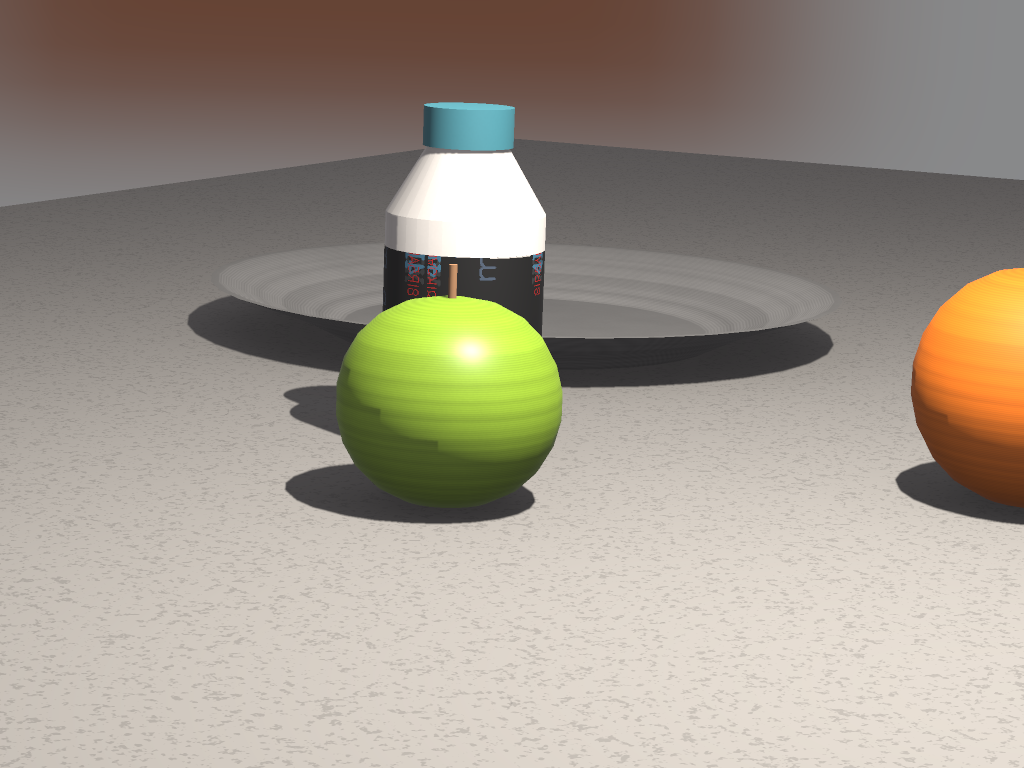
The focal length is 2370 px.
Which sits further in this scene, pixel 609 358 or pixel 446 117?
pixel 609 358

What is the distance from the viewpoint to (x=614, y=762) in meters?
0.50

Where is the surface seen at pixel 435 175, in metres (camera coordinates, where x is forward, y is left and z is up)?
(0.768, 0.025, 0.068)

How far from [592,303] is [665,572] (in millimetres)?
446

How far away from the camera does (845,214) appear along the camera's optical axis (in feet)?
4.96

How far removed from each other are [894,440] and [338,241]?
525mm

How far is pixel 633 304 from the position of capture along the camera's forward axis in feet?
3.56

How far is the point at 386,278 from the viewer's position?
781mm

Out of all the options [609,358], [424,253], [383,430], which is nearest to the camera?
[383,430]

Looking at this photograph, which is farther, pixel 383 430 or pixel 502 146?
pixel 502 146

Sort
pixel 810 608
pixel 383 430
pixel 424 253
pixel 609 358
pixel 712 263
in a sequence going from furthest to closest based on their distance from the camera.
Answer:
pixel 712 263 → pixel 609 358 → pixel 424 253 → pixel 383 430 → pixel 810 608

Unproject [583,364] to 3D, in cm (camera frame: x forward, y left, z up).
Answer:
(94.0, -2.8, 0.8)

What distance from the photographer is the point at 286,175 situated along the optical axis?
1.62m

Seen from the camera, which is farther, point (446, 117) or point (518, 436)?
point (446, 117)

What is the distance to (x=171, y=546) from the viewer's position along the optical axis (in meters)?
0.66

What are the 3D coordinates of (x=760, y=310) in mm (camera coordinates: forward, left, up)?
(1035, -108, 32)

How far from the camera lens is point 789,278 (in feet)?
3.51

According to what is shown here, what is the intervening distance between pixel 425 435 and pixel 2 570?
12.8 centimetres

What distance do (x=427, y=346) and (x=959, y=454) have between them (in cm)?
16.8

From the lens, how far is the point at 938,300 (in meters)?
1.17

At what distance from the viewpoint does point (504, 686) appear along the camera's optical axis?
551 millimetres

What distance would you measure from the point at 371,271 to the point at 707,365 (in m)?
0.20

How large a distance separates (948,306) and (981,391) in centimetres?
3.7
